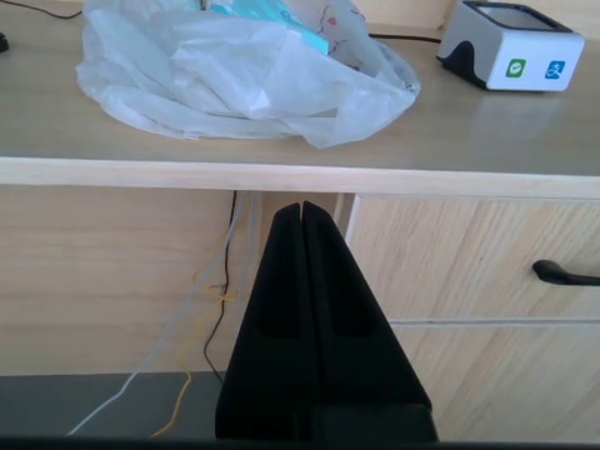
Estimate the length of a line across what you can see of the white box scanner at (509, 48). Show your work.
True size: about 13.6 cm
Opposite edges: (449, 25), (572, 73)
Apparent size = sqrt((572 - 449)^2 + (73 - 25)^2) = 132 px
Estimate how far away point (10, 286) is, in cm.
92.7
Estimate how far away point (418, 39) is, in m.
0.517
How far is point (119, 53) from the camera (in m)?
0.294
